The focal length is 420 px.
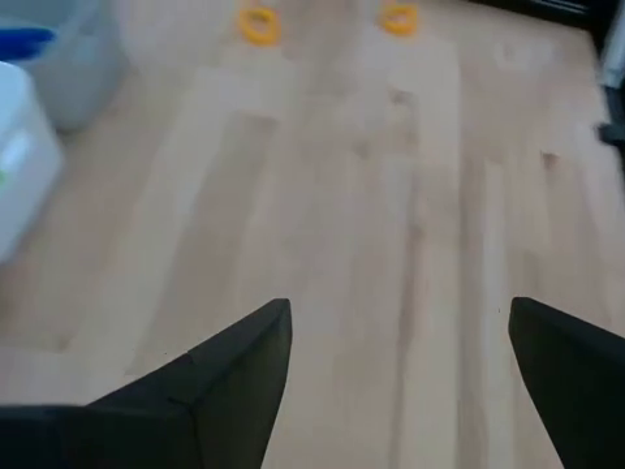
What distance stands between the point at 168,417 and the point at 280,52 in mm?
468

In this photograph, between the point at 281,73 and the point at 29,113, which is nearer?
the point at 29,113

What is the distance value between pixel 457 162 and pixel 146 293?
0.306 metres

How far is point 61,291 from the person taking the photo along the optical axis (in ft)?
1.070

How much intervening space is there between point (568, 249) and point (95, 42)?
462 millimetres

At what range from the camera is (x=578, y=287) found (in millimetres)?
355

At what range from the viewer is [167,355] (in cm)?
30.9

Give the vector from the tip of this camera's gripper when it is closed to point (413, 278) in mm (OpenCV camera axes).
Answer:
(64, 17, 242)

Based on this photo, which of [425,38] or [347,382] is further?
[425,38]

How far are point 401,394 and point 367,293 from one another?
0.081 metres

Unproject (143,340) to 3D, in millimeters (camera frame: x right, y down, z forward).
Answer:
(-119, 76, 313)

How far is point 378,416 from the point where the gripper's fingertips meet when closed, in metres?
0.220

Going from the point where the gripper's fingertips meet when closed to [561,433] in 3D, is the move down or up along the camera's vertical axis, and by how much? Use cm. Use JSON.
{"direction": "down", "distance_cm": 1.9}

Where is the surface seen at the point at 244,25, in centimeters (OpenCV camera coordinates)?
(-7.4, -23.2, 48.0)

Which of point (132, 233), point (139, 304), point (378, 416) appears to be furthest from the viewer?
point (132, 233)

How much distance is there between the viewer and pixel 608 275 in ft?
1.190

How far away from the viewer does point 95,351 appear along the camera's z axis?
30.7 centimetres

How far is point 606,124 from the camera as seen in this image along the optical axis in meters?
0.452

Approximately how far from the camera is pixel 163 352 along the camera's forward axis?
1.015 feet

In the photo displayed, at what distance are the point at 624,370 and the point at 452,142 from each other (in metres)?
0.394

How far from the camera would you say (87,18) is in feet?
1.192

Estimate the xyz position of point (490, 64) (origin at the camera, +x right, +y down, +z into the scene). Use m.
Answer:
(0.215, -0.206, 0.491)

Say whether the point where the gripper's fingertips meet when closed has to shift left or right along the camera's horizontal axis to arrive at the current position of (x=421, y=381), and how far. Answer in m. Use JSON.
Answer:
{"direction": "right", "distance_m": 0.060}

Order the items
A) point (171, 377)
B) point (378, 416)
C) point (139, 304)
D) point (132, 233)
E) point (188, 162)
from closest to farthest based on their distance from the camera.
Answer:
point (171, 377), point (378, 416), point (139, 304), point (132, 233), point (188, 162)

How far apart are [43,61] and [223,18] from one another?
21.6 cm

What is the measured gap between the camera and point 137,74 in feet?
1.426

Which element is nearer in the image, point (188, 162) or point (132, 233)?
point (132, 233)
